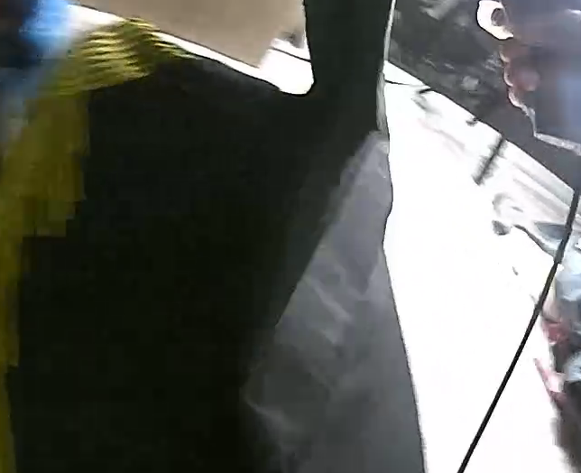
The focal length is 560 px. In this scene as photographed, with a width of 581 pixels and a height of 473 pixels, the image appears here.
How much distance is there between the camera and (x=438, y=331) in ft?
1.29

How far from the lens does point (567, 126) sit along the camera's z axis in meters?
0.28

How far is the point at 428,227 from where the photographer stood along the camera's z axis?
19.40 inches

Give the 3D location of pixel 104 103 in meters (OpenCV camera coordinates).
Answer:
(-0.112, -0.086, 0.325)

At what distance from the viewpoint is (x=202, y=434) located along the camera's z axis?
0.715ft

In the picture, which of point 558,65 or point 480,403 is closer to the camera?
point 558,65

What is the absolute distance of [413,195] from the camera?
1.717 ft

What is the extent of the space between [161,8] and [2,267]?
0.32 meters

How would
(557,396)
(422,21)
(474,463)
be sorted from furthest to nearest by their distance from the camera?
(422,21) → (557,396) → (474,463)

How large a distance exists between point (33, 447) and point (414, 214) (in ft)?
1.28

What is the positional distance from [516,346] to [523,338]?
11mm

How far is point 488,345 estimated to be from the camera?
0.42 metres

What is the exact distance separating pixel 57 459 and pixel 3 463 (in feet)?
0.07

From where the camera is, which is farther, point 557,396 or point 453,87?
point 453,87

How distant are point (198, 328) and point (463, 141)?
1.899ft

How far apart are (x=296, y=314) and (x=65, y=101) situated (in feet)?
0.79

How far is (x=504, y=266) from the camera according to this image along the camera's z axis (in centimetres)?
54.1

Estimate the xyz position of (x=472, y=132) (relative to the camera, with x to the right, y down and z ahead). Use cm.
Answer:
(26.2, -16.1, 78.2)

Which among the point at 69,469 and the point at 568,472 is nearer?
the point at 69,469

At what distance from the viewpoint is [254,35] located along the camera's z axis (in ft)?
1.62

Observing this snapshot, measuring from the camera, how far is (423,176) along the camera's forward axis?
1.861 ft

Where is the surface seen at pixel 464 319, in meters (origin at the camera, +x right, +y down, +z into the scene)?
(0.139, 0.062, 0.428)

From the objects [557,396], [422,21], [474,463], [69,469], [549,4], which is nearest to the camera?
[69,469]
